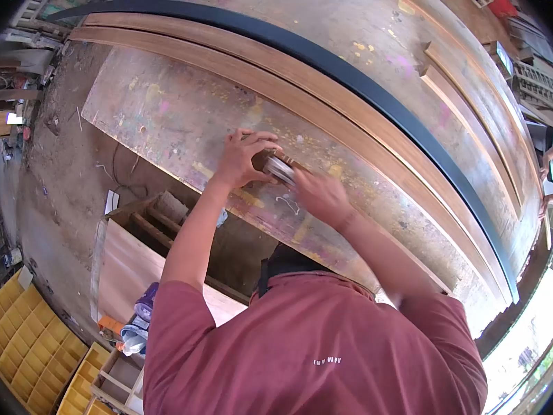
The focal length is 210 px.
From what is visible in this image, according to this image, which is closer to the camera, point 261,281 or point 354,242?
point 354,242

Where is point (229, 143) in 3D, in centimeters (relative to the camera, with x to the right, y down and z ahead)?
(-11.2, -15.6, 48.9)

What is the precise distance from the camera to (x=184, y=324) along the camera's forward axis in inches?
10.46

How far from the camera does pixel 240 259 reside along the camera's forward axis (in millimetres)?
1457

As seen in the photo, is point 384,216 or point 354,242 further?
point 384,216

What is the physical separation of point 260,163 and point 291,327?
0.37 metres

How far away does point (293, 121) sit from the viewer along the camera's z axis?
1.634ft

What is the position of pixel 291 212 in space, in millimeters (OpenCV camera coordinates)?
(39, 13, 551)

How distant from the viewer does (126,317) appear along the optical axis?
2.533 feet

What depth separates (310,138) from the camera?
50.7 cm

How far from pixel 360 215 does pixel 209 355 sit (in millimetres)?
369

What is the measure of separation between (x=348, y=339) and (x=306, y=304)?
0.13 meters

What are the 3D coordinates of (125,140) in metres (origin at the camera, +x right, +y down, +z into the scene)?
(-0.443, -0.201, 0.487)

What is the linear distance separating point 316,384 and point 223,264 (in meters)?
1.33

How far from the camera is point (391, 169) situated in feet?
1.60

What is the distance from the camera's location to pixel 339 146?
1.682 feet

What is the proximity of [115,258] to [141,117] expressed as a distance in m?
0.59

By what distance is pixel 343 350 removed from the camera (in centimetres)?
21.1

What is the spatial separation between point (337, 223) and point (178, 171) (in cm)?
41.8

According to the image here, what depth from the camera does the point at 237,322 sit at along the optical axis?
0.30m
